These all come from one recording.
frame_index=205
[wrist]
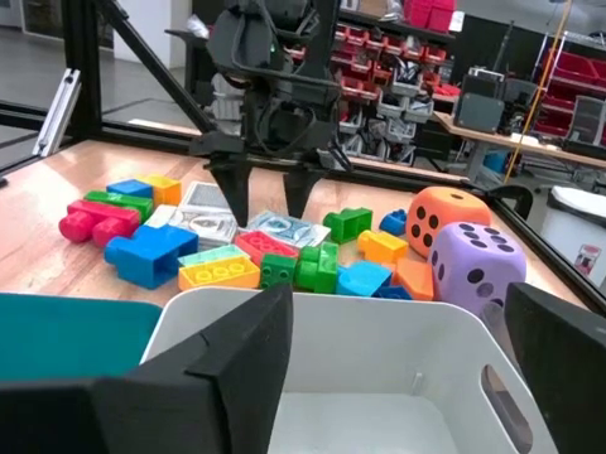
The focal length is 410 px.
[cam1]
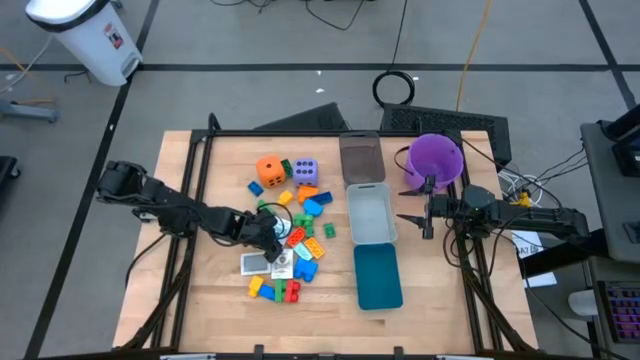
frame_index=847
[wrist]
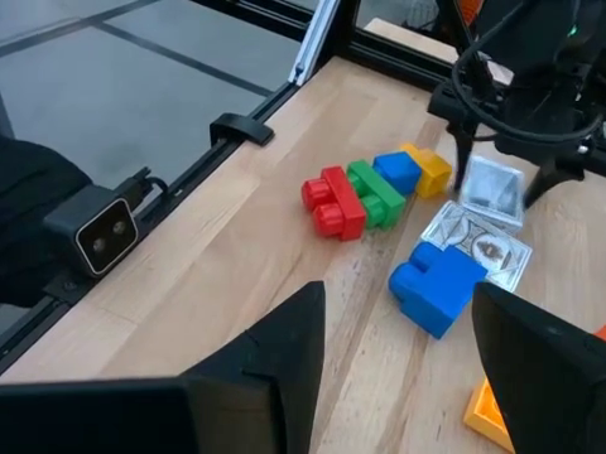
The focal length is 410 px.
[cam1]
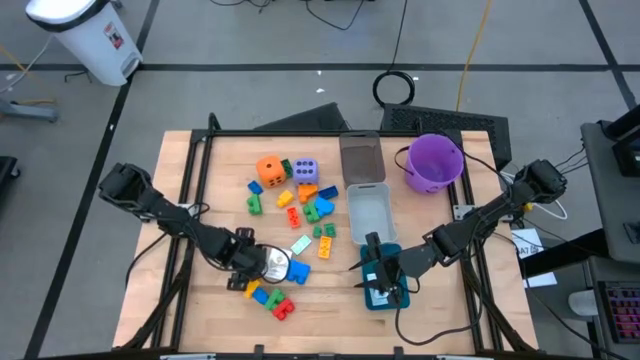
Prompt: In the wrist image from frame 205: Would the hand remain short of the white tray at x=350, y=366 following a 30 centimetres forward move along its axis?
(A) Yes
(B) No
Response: (B) No

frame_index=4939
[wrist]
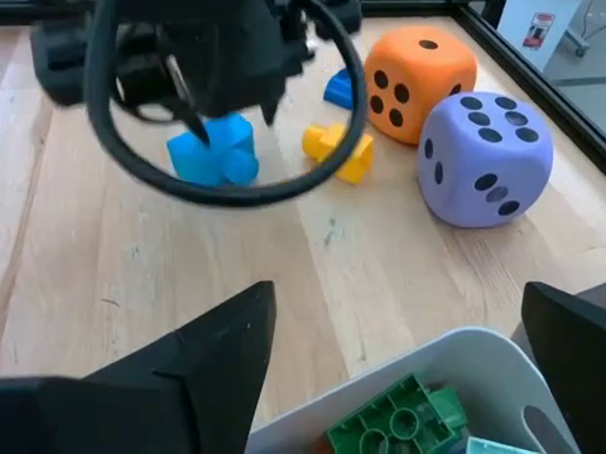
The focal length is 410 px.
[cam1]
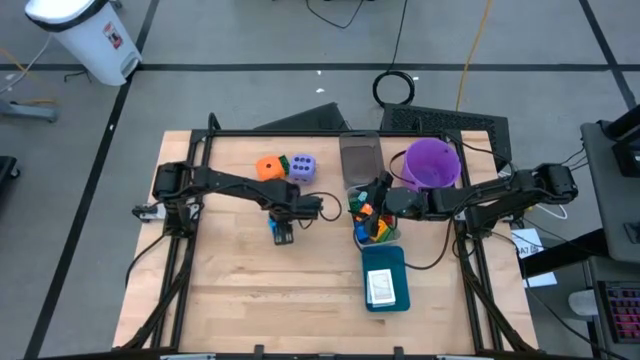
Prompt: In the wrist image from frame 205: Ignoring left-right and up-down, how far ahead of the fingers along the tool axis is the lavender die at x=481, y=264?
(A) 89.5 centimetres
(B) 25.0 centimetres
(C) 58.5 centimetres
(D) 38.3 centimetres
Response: (B) 25.0 centimetres

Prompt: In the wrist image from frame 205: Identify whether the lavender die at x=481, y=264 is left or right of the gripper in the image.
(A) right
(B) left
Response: (A) right

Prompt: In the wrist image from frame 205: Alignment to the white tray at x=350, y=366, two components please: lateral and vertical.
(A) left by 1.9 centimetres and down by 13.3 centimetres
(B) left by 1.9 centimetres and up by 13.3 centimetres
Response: (A) left by 1.9 centimetres and down by 13.3 centimetres

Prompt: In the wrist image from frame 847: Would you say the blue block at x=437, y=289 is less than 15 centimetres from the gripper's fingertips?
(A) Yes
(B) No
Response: (B) No

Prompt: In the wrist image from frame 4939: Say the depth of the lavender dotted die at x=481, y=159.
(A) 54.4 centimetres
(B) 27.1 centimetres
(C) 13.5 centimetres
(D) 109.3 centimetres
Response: (B) 27.1 centimetres

